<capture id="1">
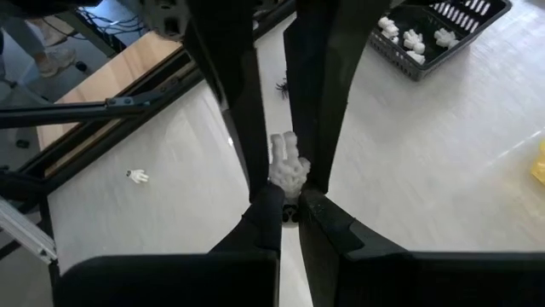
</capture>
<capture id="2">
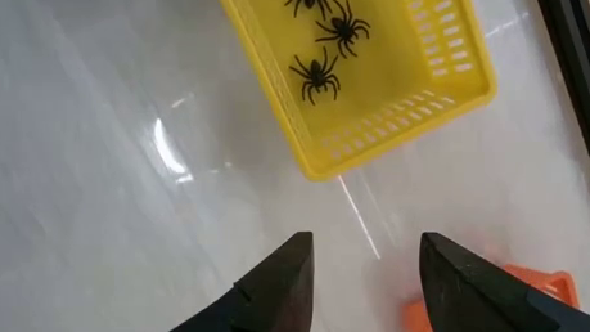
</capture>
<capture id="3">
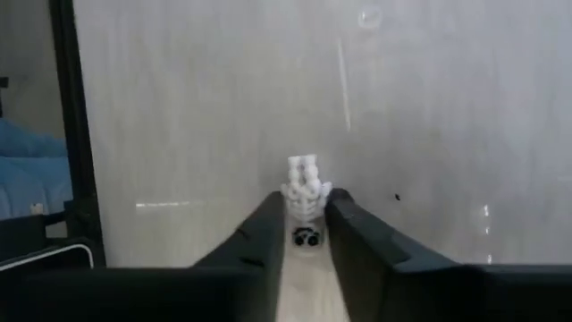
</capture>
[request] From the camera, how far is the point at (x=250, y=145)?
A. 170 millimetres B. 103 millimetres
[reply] B
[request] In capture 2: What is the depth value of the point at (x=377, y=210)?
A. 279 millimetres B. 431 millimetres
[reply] A
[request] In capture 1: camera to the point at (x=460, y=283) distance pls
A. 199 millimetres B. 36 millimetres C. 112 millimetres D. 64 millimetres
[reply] B
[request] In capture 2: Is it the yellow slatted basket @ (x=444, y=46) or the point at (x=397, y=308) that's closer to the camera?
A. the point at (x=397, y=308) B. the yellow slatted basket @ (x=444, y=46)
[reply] B
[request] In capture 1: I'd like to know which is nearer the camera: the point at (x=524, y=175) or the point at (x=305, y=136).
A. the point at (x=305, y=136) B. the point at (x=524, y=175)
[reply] A
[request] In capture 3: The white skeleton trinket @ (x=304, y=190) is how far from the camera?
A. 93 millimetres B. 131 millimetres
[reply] A
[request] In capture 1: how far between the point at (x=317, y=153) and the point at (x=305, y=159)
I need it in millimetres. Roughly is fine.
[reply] 5 millimetres
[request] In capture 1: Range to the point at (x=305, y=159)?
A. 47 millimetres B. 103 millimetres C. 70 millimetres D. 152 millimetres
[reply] B
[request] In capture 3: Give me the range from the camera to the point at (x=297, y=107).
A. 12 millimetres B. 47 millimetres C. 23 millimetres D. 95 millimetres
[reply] D
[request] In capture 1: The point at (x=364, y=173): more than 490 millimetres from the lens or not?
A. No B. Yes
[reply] A
